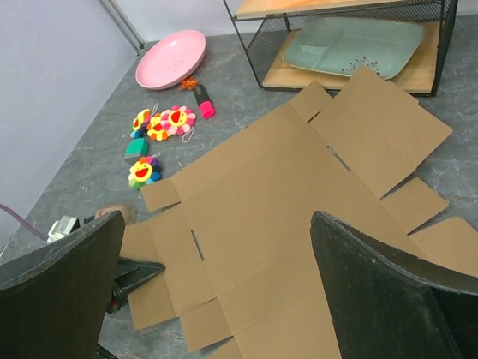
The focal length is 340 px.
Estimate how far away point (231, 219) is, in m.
0.527
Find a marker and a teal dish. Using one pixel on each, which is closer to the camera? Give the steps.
Marker: pixel (207, 111), depth ≈ 67.0 cm
Teal dish: pixel (333, 44), depth ≈ 60.2 cm
Depths: 60.2 < 67.0
Answer: teal dish
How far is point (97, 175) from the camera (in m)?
0.737
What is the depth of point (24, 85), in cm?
78.7
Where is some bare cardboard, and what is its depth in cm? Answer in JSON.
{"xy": [240, 278], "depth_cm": 46.8}
